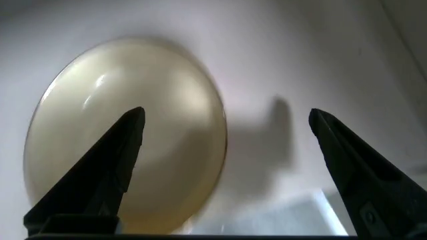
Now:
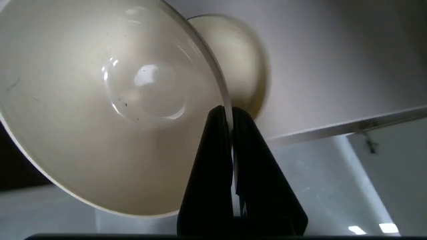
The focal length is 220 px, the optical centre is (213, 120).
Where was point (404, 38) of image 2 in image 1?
[388, 76]
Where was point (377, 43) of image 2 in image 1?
[359, 80]
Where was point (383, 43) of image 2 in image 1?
[366, 81]
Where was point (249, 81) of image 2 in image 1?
[202, 127]
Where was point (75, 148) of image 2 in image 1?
out of view
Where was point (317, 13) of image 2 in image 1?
[284, 41]
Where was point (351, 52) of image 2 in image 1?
[330, 91]
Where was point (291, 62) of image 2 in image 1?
[256, 102]
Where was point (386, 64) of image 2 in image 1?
[373, 107]
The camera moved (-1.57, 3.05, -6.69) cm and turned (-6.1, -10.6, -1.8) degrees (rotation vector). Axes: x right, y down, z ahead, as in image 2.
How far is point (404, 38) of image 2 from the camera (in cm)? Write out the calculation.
Same point in image 1: (388, 76)
Lens distortion: small
With the camera's turn undone = (388, 76) rotated by (6.1, 10.6, 1.8) degrees = (476, 47)
Parallax in x = 476 - 404 = 72 px
Pixels from centre = 476 - 213 = 263 px
Depth = (focal length * move right - pixels from centre * move ahead) / parallax = (220 * (-1.57) - 263 * (-6.69)) / 72 = (-345.4 - (-1759.47)) / 72 = 1414.07 / 72 = 19.6 cm
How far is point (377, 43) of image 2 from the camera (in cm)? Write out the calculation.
Same point in image 1: (359, 80)
Lens distortion: small
With the camera's turn undone = (359, 80) rotated by (6.1, 10.6, 1.8) degrees = (434, 53)
Parallax in x = 434 - 377 = 57 px
Pixels from centre = 434 - 213 = 221 px
Depth = (focal length * move right - pixels from centre * move ahead) / parallax = (220 * (-1.57) - 221 * (-6.69)) / 57 = (-345.4 - (-1478.49)) / 57 = 1133.09 / 57 = 19.9 cm
